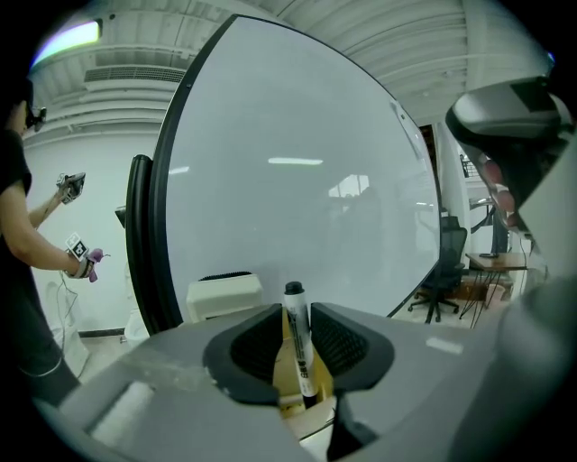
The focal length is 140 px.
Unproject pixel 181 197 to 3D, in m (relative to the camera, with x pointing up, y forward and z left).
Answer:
(0.035, 0.108, 0.105)

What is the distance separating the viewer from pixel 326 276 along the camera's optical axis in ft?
0.606

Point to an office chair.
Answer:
[441, 270]

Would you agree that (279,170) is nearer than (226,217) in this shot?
No

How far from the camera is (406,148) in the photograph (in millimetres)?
334

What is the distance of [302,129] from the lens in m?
0.166

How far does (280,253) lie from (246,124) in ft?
0.524

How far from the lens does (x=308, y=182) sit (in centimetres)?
16.9

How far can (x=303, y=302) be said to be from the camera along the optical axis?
0.101m

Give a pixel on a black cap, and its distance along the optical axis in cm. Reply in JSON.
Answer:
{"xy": [294, 288], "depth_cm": 10.1}

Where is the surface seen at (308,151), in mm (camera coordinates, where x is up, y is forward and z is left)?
(113, 171, -24)

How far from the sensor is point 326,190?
18.2cm

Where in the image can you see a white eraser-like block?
(224, 295)

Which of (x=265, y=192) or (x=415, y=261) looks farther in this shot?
(x=415, y=261)

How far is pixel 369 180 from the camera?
22.7 centimetres

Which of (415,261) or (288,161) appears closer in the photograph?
(288,161)

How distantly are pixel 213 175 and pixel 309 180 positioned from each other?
4.51 inches

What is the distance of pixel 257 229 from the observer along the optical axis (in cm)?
14.1

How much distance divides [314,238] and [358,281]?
0.121m

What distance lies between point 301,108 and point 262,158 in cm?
11.8
